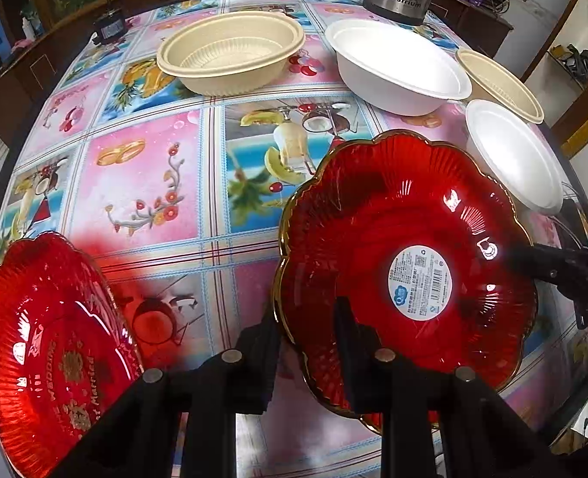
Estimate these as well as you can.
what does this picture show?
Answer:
a black gripper is at a red scalloped bowl on a table, with another red dish and several white and cream bowls around it.
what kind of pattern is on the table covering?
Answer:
colourful squares with fruit, drinks and flowers
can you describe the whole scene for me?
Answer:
a table with a bright patterned cover holds a few bowls, with white and cream ones towards the back and two shiny red ones nearer the camera. black gripper fingers reach in from the bottom, and another dark gripper-like part comes in from the right by the red bowl.
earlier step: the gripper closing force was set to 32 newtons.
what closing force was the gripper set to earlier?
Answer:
it was set to 32 newtons.
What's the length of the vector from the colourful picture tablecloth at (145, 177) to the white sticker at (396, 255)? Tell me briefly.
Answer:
19.3 centimeters or so.
